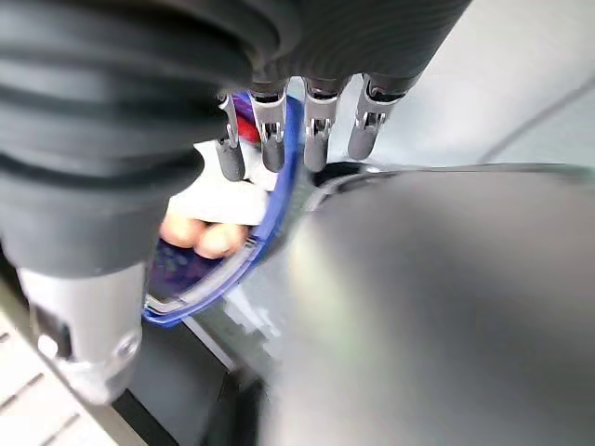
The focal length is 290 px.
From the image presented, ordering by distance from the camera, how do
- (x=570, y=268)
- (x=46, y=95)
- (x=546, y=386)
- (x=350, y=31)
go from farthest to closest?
(x=570, y=268)
(x=546, y=386)
(x=350, y=31)
(x=46, y=95)

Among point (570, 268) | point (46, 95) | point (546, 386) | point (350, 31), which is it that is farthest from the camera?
point (570, 268)

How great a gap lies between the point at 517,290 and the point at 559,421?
4.9cm

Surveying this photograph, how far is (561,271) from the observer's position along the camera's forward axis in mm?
117

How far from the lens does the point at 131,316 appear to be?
0.231 ft

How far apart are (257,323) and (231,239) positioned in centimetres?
35.1

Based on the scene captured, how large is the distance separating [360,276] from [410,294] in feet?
0.09

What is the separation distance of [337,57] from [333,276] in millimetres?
110

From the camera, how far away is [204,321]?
77.4 cm

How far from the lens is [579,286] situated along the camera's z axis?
11.0 cm

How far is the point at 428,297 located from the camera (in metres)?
0.13

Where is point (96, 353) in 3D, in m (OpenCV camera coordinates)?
(-0.042, 0.026, 0.068)

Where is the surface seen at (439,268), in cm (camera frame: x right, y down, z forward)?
(7.3, 1.4, 13.8)

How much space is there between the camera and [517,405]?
0.09m

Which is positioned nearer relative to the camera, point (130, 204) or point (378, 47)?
point (130, 204)

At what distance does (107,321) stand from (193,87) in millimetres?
52

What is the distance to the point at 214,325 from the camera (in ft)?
2.54

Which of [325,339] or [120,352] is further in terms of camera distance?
[325,339]

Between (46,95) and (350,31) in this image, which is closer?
(46,95)

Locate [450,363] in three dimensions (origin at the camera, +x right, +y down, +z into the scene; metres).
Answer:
(0.059, 0.044, 0.105)

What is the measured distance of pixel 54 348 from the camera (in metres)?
0.06

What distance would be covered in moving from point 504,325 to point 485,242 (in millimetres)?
47

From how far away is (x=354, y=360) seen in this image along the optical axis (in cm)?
12.1
